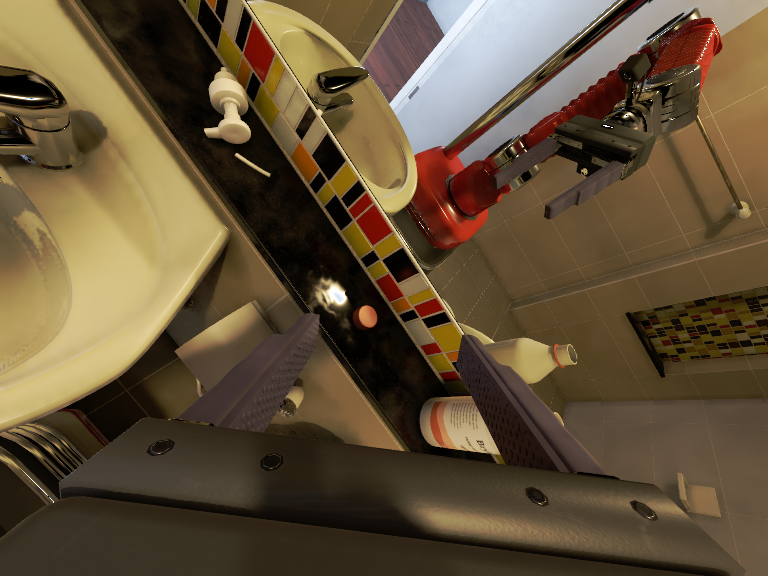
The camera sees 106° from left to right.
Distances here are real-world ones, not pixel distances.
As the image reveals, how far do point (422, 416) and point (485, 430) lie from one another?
10.6 cm

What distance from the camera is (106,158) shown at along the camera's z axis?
39.3 centimetres

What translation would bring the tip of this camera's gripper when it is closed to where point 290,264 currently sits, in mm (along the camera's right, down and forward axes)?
(-126, -67, 176)

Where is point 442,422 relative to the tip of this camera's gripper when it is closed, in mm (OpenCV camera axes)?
(76, 145, 189)

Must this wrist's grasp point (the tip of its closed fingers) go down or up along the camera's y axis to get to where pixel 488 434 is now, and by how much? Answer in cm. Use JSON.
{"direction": "down", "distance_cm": 13.5}

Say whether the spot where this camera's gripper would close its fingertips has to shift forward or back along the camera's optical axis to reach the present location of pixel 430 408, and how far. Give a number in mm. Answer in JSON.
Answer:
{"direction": "forward", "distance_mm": 218}

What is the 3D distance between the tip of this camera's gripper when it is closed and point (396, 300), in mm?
249

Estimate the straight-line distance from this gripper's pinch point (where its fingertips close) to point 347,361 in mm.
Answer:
201

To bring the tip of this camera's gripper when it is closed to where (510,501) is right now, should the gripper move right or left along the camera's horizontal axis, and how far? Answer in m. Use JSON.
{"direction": "right", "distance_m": 0.023}

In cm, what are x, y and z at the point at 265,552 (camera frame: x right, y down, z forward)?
(-1.9, 4.1, 4.6)

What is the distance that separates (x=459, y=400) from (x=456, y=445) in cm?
5.6

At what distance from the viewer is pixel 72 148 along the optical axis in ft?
1.155

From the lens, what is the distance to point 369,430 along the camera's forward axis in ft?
1.564

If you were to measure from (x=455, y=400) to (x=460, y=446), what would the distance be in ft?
0.184

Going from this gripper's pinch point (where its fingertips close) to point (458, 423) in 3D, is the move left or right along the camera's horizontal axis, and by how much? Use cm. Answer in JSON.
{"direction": "right", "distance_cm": 9.2}

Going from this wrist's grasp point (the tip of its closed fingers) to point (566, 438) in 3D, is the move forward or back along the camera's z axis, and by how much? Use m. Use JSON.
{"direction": "back", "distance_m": 0.102}

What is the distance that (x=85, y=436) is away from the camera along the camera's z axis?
2.376 feet

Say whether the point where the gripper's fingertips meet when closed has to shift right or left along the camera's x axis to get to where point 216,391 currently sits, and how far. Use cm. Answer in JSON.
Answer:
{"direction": "left", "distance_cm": 6.2}

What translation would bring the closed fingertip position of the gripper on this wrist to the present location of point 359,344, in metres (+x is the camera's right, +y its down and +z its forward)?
(-0.038, 0.043, 0.204)

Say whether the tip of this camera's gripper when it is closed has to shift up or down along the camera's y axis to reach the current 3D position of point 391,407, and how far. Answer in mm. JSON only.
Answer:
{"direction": "down", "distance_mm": 131}
